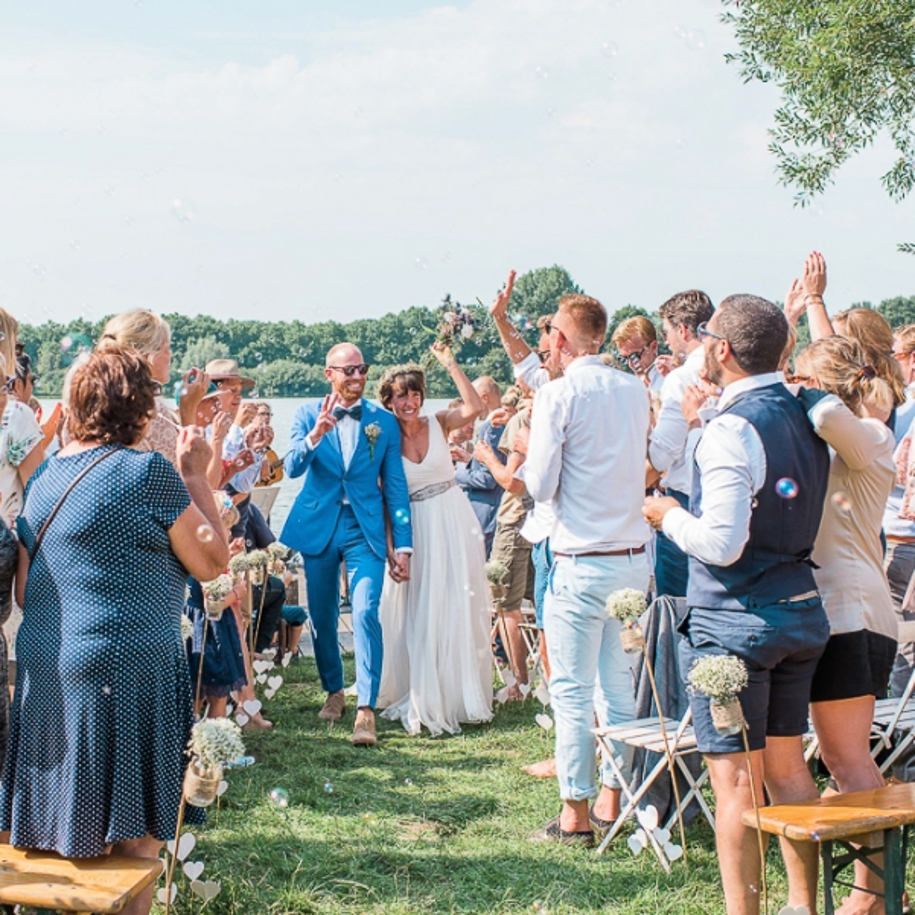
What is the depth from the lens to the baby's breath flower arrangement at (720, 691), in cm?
326.2
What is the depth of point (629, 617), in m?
4.184
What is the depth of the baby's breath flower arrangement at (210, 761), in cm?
314.1
